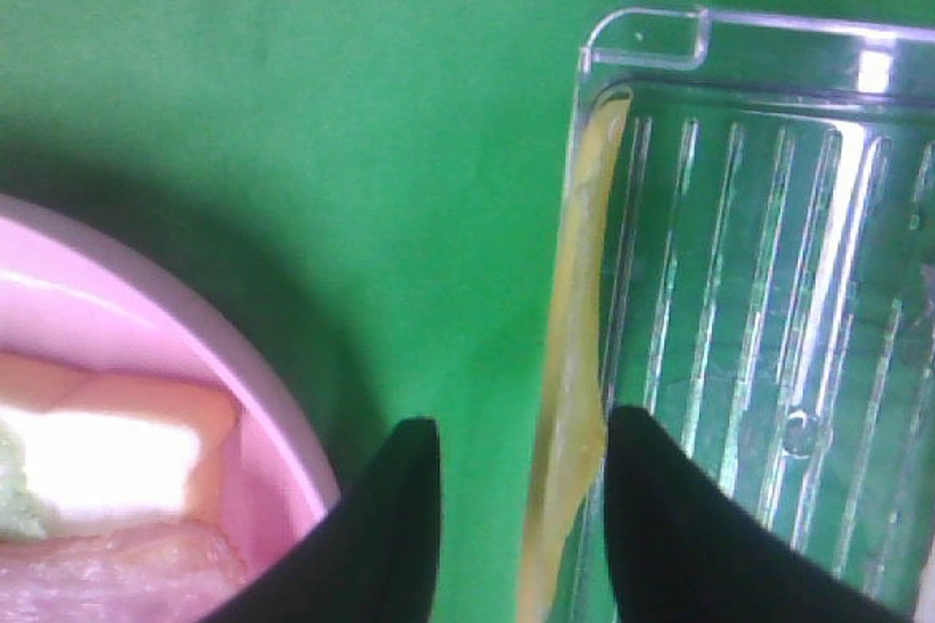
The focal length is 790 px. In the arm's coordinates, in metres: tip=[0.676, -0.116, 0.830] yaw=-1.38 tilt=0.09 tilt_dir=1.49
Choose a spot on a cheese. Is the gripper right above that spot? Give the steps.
Cheese: at (118, 451)
Spot straight below the gripper: (531, 274)
Error right in the picture ≈ -0.096 m
Error up in the picture ≈ -0.037 m
Picture right, in the arm's axes = (cos(yaw), sin(yaw)) = (cos(-1.38), sin(-1.38)) = (0.190, -0.982)
Picture up, in the arm's axes = (-sin(yaw), cos(yaw)) = (0.982, 0.190)
Move = error right × picture right + error up × picture up = -0.096 × (0.190, -0.982) + (-0.037) × (0.982, 0.190) = (-0.055, 0.087) m
Goal = tip + move = (0.676, -0.116) + (-0.055, 0.087) = (0.621, -0.029) m
Length of the move = √((-0.055)² + 0.087²) = 0.103 m
Lined up (within 0.02 m)? 0.103 ≥ 0.02, so no
